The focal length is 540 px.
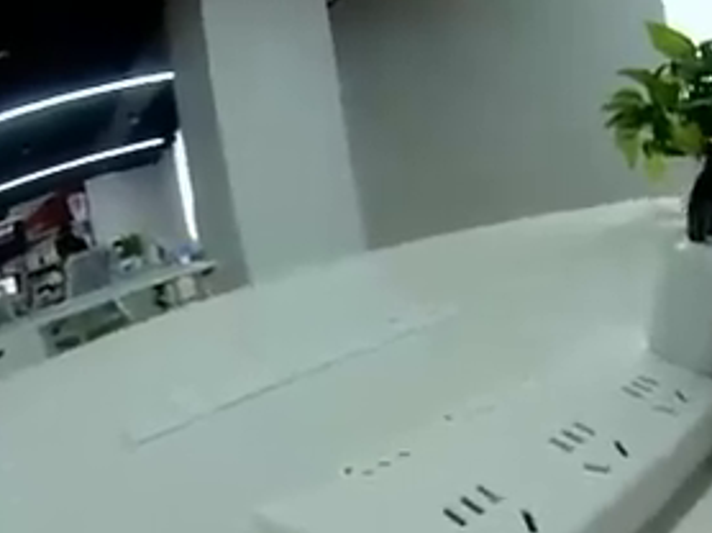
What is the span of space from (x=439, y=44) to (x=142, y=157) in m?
3.48

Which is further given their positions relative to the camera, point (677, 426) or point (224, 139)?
point (224, 139)

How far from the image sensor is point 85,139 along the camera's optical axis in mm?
4936

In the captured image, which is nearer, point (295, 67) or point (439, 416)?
point (439, 416)

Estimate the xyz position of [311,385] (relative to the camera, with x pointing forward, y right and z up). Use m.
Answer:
(0.344, -0.029, -0.076)

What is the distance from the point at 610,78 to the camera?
219.6cm

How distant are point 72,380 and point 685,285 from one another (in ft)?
1.89

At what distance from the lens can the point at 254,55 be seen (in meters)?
2.87

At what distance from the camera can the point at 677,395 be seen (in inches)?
6.51

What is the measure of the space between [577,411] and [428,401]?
0.13 m

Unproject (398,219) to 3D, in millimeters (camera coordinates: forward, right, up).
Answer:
(3570, 271, 315)

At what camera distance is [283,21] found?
295.6 cm

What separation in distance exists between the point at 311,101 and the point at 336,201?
618mm

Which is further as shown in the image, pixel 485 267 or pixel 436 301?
pixel 485 267

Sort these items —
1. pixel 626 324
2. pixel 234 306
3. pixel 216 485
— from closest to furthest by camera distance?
pixel 216 485
pixel 626 324
pixel 234 306

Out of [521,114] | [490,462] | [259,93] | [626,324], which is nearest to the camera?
[490,462]

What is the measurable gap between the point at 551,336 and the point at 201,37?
2.96 meters

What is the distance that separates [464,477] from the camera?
0.436 feet

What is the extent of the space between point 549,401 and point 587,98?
2.52 m

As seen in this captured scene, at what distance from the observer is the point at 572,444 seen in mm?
142

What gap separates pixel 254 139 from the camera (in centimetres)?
288.8

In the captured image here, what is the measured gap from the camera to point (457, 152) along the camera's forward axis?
10.006 feet

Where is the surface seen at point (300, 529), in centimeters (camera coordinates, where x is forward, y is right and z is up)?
(12.2, -1.5, -6.4)
